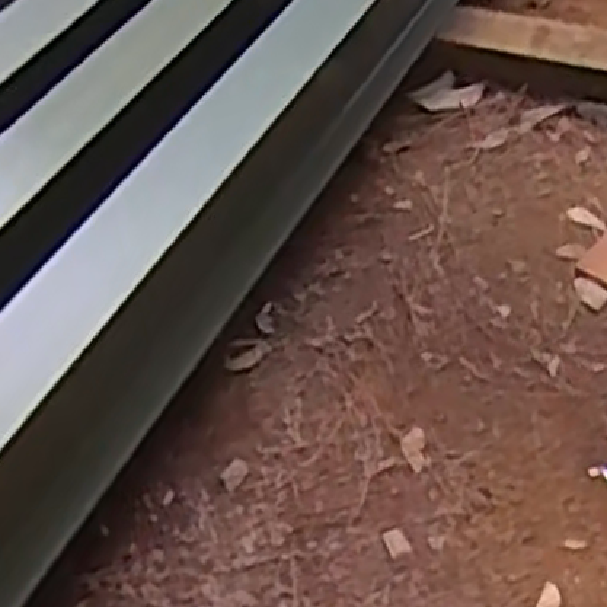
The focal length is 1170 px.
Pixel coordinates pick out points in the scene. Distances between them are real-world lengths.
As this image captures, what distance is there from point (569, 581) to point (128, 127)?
554mm

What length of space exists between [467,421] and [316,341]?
17.2 centimetres

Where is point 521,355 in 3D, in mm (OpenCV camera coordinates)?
(211, 50, 1124)

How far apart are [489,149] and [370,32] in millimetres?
201

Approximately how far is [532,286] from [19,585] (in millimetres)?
570

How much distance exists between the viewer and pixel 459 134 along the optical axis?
1.365 m

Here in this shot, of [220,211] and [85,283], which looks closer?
[85,283]

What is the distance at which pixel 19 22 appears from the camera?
121.9 centimetres

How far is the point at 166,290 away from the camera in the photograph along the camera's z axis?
3.426 feet

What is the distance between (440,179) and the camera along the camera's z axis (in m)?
1.311

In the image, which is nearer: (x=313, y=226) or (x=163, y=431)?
(x=163, y=431)

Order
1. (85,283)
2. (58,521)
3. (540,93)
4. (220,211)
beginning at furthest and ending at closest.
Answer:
(540,93) → (220,211) → (58,521) → (85,283)

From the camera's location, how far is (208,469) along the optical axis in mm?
1025

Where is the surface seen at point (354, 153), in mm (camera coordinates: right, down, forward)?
(57, -168, 1291)

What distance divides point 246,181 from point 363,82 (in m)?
0.249

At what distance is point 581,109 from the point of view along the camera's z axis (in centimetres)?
138.9

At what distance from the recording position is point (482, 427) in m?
1.059

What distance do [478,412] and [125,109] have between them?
43.2 cm

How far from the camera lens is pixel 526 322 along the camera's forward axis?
45.37 inches

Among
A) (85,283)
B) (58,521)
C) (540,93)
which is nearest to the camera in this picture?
(85,283)

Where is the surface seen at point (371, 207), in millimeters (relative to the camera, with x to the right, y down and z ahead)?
(75, -106, 1273)

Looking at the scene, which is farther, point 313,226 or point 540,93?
point 540,93

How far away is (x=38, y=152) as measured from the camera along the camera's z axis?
100.4 centimetres
